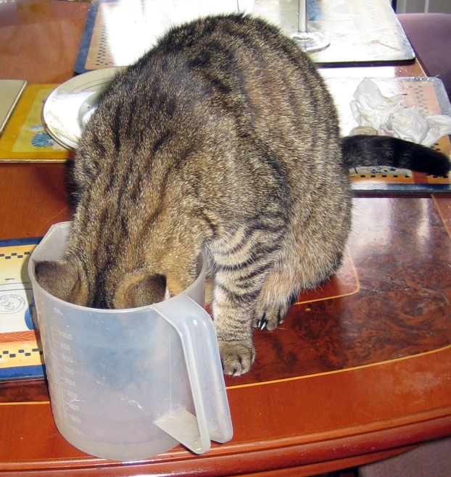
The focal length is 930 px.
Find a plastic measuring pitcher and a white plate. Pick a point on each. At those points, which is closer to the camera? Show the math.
Plastic measuring pitcher: pixel (130, 370), depth ≈ 69.7 cm
White plate: pixel (75, 105), depth ≈ 112.6 cm
Compare the depths: 69.7 < 112.6
Closer: plastic measuring pitcher
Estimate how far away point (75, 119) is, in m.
1.101
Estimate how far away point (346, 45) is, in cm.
135.1
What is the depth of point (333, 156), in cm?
101.4
